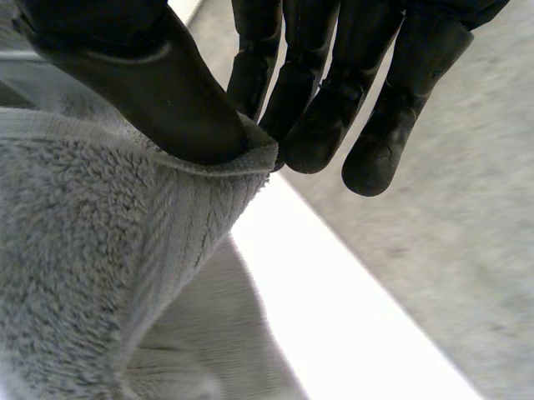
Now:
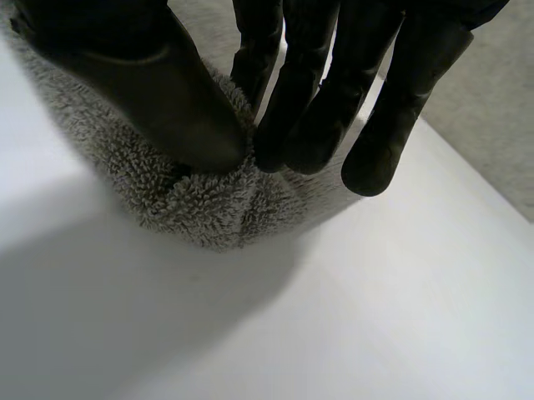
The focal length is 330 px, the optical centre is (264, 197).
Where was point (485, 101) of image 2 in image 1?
[443, 287]
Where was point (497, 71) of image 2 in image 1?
[451, 263]
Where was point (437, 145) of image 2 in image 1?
[403, 328]
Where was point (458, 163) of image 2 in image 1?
[424, 348]
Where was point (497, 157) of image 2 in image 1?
[460, 342]
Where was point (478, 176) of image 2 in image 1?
[444, 360]
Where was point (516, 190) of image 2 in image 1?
[481, 378]
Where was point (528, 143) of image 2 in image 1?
[486, 333]
